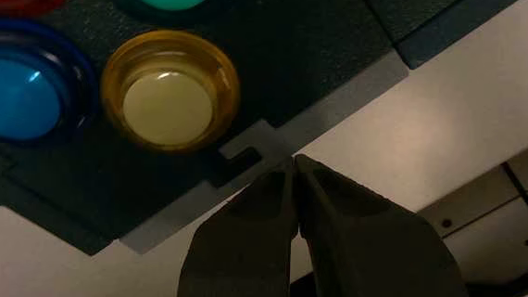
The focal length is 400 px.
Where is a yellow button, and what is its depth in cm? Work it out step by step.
Position in the image: (169, 74)
Edge pixels: (101, 90), (238, 90)
Apparent size = 238 − 101 = 137 px
Physical size ≈ 3.2 cm
Distance from the camera = focal length × physical size / apparent size = 400 × 3.2 / 137 = 9.3 cm
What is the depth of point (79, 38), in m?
0.09
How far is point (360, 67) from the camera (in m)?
0.10
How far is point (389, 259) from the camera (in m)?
0.07
